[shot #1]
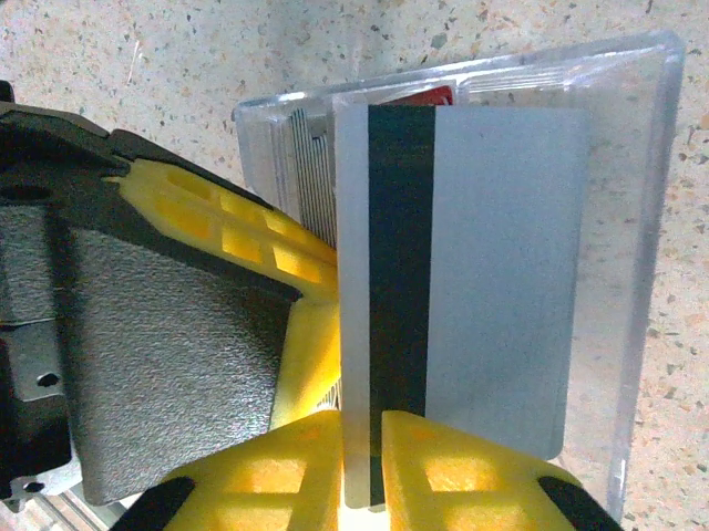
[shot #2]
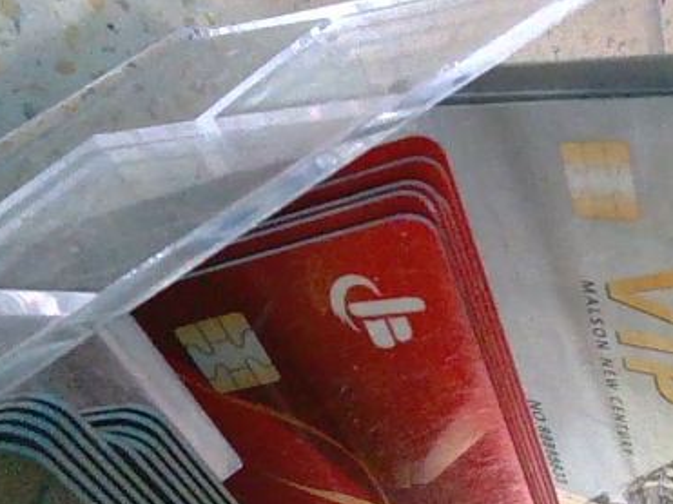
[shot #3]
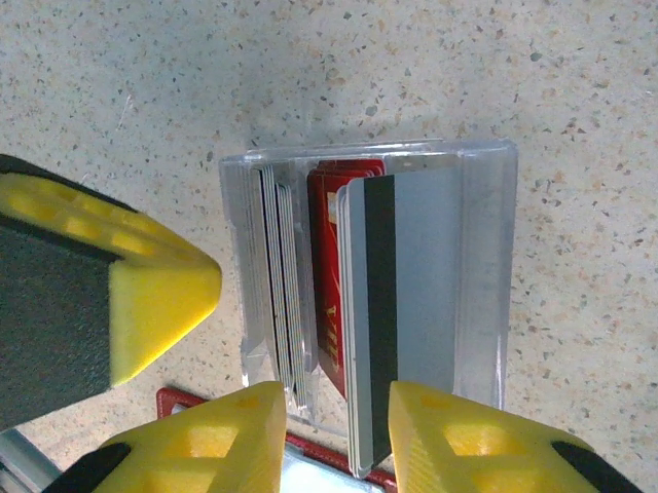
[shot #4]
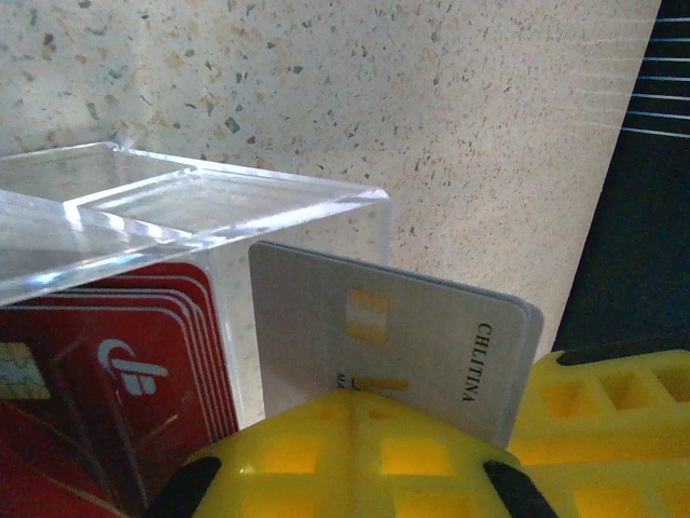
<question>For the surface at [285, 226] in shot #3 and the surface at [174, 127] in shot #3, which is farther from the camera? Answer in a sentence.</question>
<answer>The surface at [174, 127] in shot #3 is farther.</answer>
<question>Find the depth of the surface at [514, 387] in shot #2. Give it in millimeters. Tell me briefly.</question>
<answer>Roughly 83 millimetres from the viewpoint.</answer>
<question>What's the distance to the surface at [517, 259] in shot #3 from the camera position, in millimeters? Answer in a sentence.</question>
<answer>The camera is 162 millimetres from the surface at [517, 259] in shot #3.</answer>
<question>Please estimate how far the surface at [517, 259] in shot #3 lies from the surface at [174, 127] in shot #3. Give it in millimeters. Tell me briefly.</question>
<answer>About 175 millimetres apart.</answer>
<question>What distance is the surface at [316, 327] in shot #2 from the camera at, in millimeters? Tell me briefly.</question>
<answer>Depth: 76 millimetres.</answer>
